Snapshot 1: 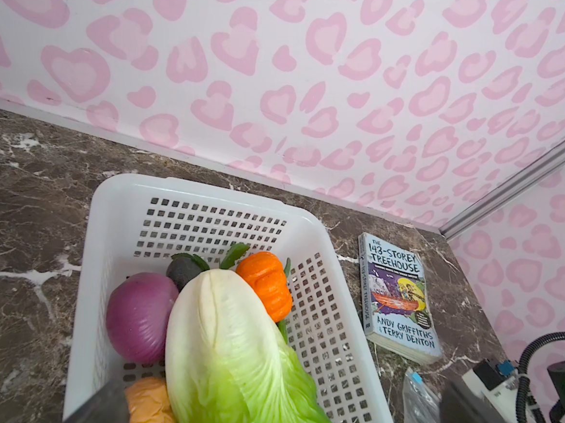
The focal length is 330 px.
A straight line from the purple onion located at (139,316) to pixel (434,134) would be 59.1 cm long.
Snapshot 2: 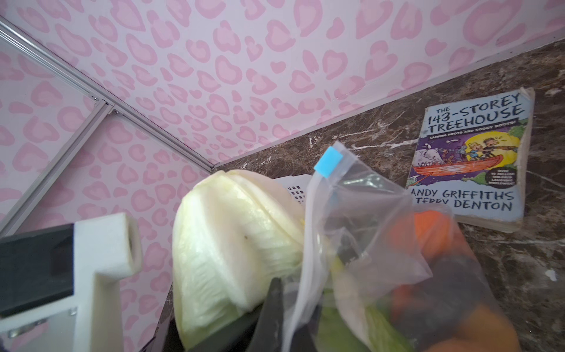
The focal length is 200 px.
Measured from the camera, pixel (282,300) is 7.7 cm away.
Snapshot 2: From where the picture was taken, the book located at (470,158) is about 29.4 cm away.
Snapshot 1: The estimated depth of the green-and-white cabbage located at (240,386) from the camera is 24.2 cm.
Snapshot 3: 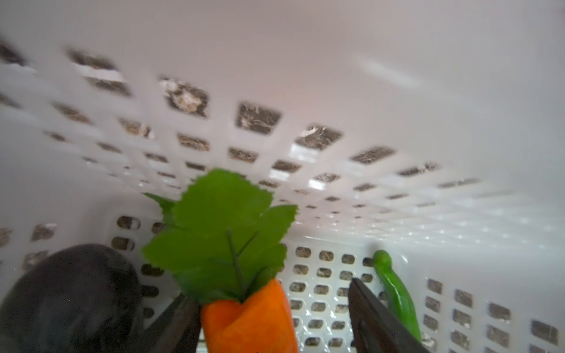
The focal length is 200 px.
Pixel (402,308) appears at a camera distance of 12.6 cm.
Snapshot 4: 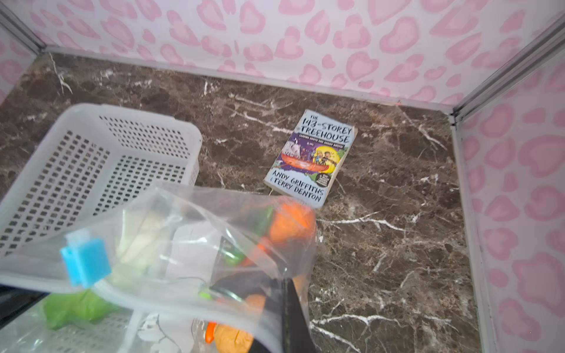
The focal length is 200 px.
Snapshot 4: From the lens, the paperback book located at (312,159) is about 42.2 cm away.
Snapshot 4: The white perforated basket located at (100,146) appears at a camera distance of 41.5 cm.
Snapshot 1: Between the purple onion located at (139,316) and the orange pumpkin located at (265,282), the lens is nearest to the purple onion.
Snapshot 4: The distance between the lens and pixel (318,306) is 35.8 cm.
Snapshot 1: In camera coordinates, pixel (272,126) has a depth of 53.4 cm.
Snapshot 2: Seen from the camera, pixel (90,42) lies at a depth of 50.6 cm.
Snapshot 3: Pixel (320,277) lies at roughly 12.3 cm from the camera.
